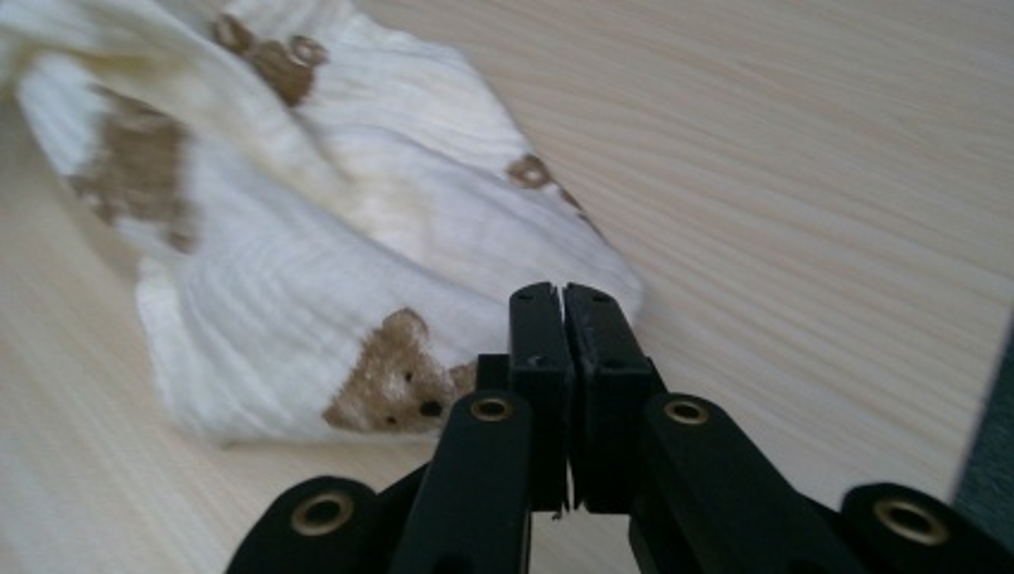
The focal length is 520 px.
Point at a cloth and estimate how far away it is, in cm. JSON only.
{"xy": [290, 144], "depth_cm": 18.4}
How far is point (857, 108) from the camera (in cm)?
22.5
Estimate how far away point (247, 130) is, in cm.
18.7
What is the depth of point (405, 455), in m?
0.148
